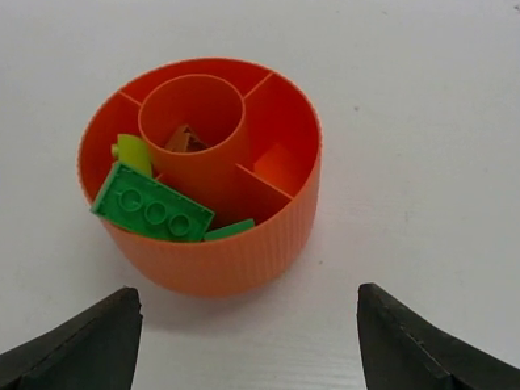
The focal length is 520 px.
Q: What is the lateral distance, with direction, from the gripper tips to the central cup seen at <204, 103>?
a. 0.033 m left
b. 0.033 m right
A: a
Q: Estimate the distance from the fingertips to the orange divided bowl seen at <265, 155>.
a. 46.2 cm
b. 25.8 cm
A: b
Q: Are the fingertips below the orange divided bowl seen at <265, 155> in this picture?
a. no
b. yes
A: b
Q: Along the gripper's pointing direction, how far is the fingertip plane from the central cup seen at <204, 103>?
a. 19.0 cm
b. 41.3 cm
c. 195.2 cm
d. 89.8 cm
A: a
